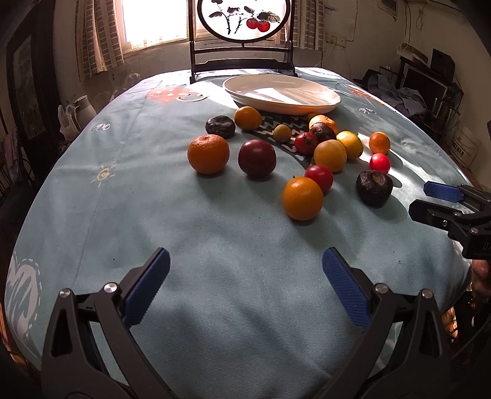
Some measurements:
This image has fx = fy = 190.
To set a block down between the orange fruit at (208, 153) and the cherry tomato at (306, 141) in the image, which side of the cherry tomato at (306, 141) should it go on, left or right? left
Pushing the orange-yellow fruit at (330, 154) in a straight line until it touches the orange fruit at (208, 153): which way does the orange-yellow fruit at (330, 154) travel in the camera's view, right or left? left
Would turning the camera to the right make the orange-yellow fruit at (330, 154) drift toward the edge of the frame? no
